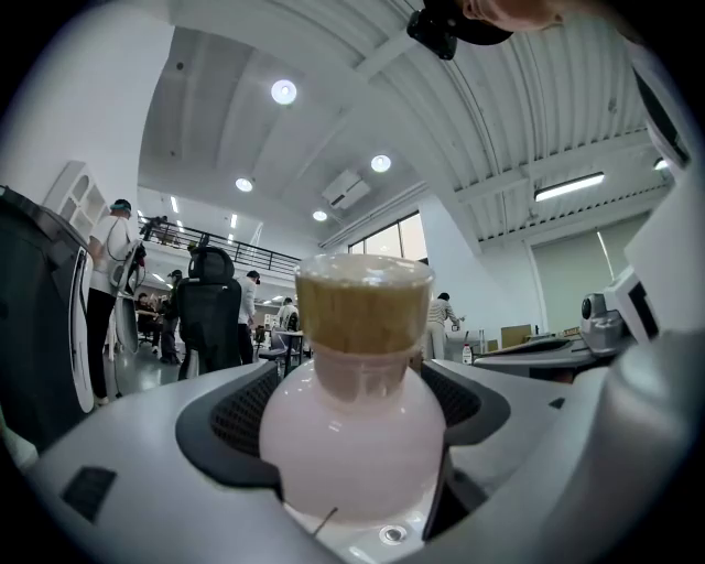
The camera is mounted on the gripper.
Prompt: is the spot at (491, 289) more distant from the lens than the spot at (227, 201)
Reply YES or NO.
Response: NO.

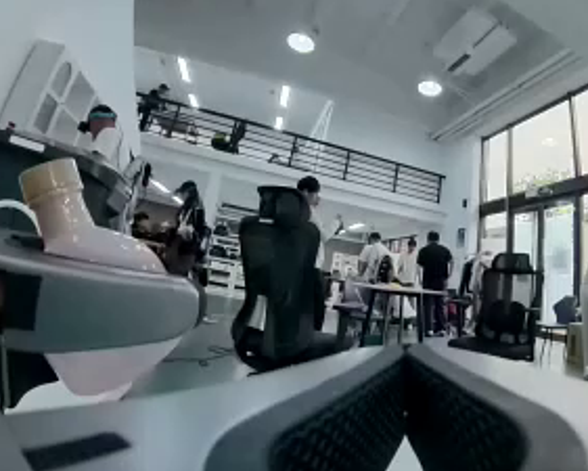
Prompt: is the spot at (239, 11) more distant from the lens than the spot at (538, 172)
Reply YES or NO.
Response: YES.

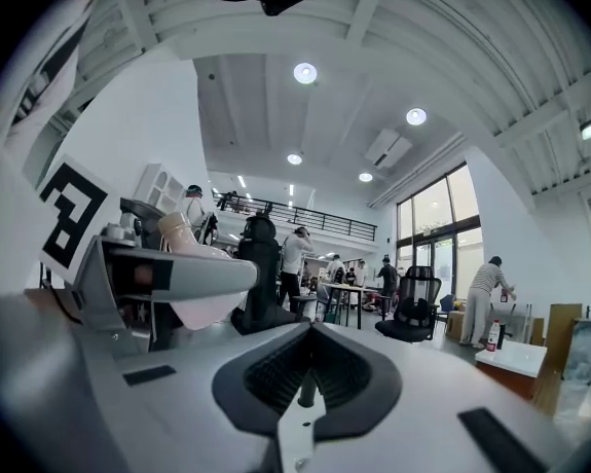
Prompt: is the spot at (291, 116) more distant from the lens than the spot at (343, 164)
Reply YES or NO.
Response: NO.

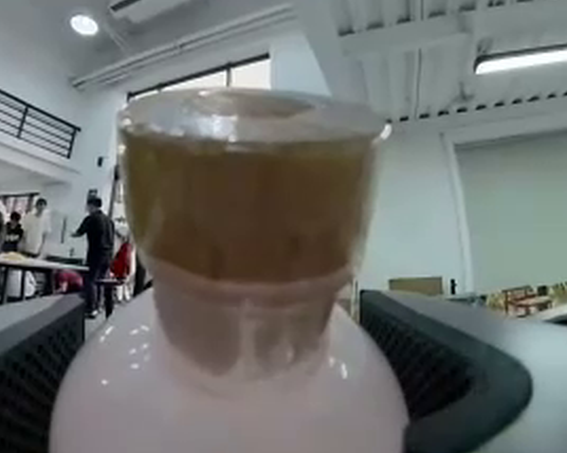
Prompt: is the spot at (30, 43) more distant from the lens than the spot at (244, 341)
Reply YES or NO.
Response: YES.

